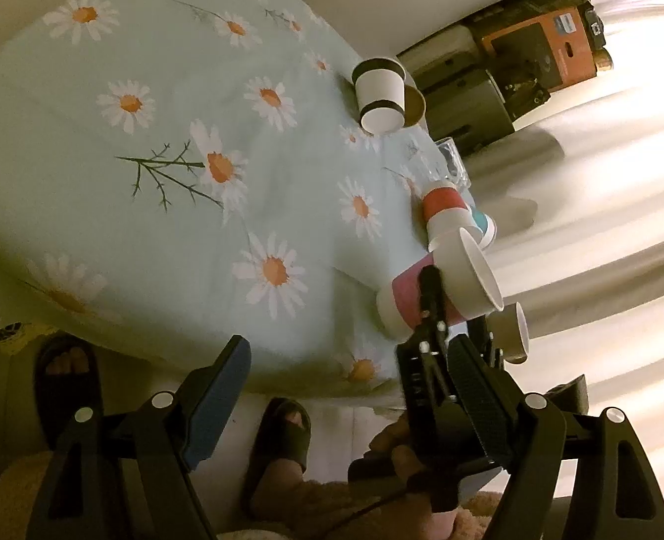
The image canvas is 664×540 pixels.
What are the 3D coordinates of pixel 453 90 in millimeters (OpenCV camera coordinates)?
(481, -724, 1009)

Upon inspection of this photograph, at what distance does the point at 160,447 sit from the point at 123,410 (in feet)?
1.591

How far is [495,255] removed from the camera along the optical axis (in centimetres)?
106.7

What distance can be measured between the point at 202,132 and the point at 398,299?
0.189 m

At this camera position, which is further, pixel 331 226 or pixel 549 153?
pixel 549 153

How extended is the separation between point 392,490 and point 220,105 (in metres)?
0.323

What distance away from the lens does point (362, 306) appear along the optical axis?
0.244 m

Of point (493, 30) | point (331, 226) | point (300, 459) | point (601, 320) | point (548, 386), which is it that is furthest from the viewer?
point (493, 30)

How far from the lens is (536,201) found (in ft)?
3.261

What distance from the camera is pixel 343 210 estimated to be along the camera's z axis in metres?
0.265

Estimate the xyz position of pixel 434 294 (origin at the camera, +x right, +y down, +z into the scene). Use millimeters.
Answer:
(71, 17, 202)

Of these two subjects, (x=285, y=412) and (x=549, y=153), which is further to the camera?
(x=549, y=153)

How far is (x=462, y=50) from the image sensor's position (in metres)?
1.013

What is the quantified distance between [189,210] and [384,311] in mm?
166

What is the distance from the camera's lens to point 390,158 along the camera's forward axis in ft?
1.268

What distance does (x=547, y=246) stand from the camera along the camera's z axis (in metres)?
0.908

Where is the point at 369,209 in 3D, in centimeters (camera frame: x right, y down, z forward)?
(3.7, -6.0, 29.9)

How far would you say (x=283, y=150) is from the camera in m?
0.227

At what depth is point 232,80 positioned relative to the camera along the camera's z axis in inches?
7.97

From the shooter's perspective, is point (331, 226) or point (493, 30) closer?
point (331, 226)

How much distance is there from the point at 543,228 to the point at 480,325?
3.420 ft

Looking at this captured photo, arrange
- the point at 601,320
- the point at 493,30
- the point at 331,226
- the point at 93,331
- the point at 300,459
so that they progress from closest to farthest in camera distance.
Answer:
1. the point at 93,331
2. the point at 331,226
3. the point at 300,459
4. the point at 601,320
5. the point at 493,30

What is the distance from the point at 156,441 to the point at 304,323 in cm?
13.9
